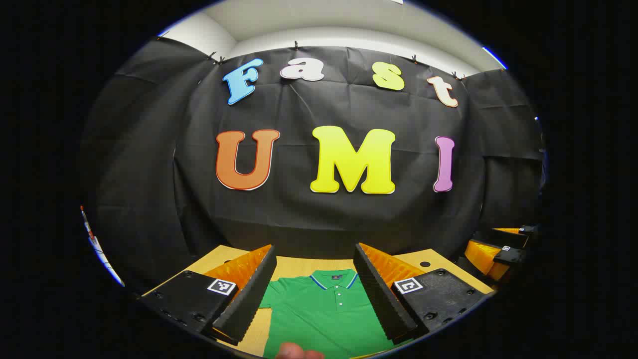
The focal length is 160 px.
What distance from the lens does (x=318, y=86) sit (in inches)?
25.93

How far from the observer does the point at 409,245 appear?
24.58 inches

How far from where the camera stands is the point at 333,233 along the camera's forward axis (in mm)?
640

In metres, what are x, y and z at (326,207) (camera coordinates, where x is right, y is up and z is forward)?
(0.035, -0.115, 0.638)

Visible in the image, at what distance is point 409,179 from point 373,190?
0.586ft

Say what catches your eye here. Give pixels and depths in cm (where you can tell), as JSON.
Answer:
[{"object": "green polo shirt", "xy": [324, 309]}, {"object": "black cloth wall", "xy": [324, 214], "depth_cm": 63.9}, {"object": "wooden table", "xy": [299, 263], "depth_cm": 59.5}]

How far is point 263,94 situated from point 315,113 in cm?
32.0

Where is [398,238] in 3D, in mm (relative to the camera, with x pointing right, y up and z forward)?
(372, -289, 626)

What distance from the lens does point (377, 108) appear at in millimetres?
649

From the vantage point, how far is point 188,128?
0.598 m

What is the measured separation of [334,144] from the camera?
0.646 metres

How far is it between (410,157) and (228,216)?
2.887 feet

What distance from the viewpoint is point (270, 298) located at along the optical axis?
34.4 centimetres

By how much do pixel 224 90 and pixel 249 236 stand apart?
36.62 inches

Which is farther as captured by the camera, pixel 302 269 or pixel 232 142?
pixel 232 142

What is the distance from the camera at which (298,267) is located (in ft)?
1.853

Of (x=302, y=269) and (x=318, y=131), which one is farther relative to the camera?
(x=318, y=131)

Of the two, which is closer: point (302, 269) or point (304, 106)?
point (302, 269)
